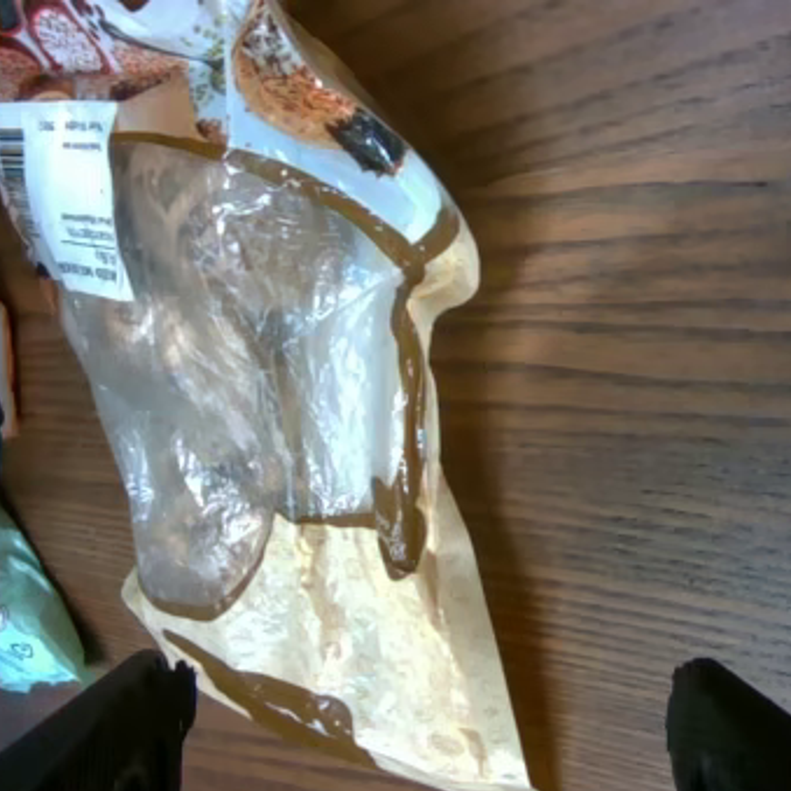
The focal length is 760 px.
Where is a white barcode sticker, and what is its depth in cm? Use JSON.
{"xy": [43, 136], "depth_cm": 15.7}
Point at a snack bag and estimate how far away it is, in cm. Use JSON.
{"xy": [241, 222], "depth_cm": 14.1}
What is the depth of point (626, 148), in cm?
13.2
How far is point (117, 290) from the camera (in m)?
0.16
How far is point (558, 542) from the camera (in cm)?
17.3
